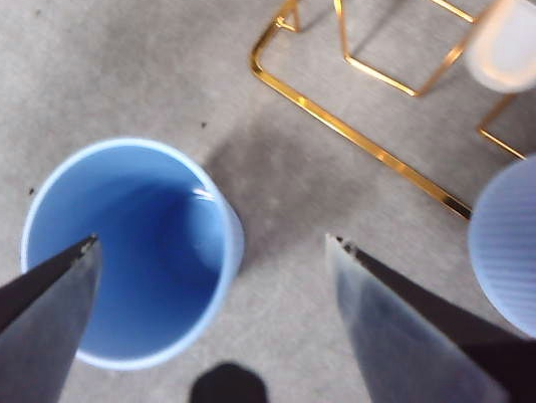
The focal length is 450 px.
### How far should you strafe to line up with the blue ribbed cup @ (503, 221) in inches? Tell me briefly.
Approximately 4.6 in right.

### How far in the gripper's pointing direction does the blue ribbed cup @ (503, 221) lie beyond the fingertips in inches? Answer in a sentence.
The blue ribbed cup @ (503, 221) is 2.0 in ahead.

